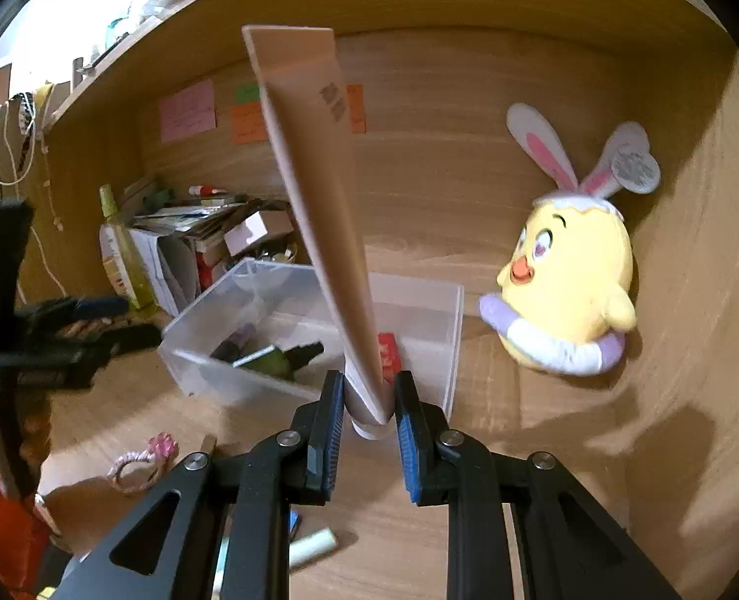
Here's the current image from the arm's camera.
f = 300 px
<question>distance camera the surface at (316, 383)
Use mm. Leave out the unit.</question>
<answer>286</answer>
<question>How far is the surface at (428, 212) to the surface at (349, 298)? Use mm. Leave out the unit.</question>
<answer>331</answer>
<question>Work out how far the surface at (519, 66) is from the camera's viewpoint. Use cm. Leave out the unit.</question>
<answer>22.8</answer>
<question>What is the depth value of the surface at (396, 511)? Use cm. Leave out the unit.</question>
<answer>18.0</answer>
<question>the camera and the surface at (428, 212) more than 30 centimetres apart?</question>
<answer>yes</answer>
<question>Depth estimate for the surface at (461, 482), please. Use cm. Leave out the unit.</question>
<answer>6.0</answer>
